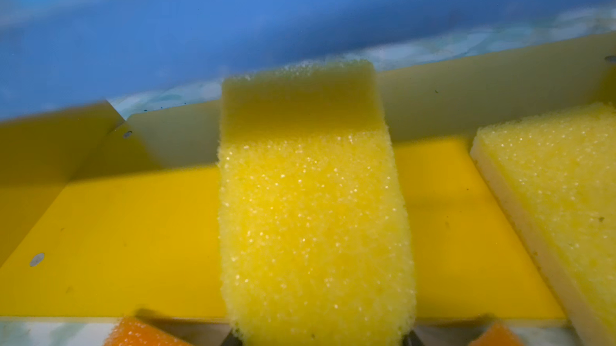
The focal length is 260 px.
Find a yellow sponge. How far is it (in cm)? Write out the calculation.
Position in the image: (319, 272)
Endpoints: (221, 242), (408, 224)
Size in pixels = √((408 - 221)² + (242 - 224)²) = 188 px
Physical size ≈ 6.6 cm
Depth = focal length × physical size / size in pixels = 260 × 6.6 / 188 = 9.1 cm
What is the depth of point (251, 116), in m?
0.110
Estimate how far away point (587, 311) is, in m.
0.103
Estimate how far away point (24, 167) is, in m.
0.219
